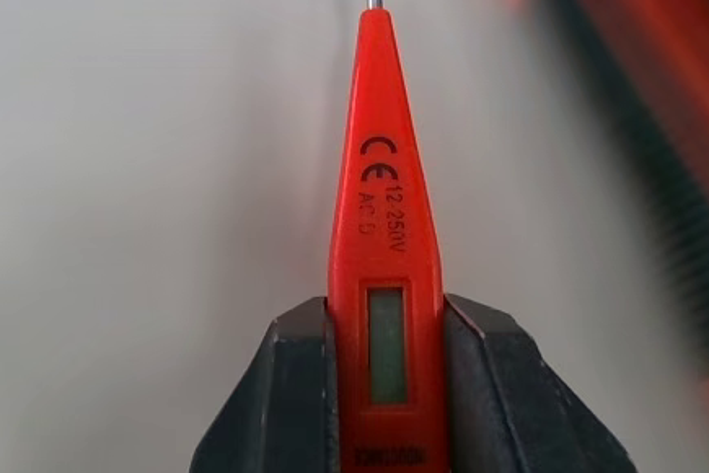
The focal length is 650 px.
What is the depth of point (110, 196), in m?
0.100
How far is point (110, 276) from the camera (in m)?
0.096
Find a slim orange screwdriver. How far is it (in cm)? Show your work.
Location: (385, 266)
Edge pixels: (327, 295), (442, 291)
Apparent size = √((442 − 327)² + (295 − 291)²) = 115 px
Physical size ≈ 1.6 cm
Distance from the camera = focal length × physical size / apparent size = 650 × 1.6 / 115 = 9.0 cm
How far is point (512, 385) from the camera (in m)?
0.071
